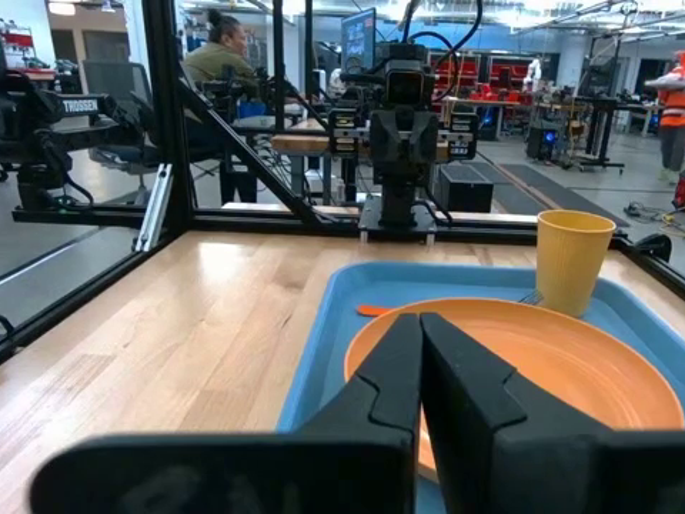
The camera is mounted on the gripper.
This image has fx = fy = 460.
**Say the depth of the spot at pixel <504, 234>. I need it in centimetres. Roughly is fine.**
approx. 75 centimetres

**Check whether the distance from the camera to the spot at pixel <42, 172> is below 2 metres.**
yes

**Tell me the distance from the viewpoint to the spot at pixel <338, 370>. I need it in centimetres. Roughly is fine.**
approx. 42 centimetres

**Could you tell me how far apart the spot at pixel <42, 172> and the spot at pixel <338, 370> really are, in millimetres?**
approx. 667 millimetres

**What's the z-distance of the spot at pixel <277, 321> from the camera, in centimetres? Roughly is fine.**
approx. 50 centimetres

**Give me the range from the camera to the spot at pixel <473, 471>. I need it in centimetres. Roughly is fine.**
approx. 7 centimetres

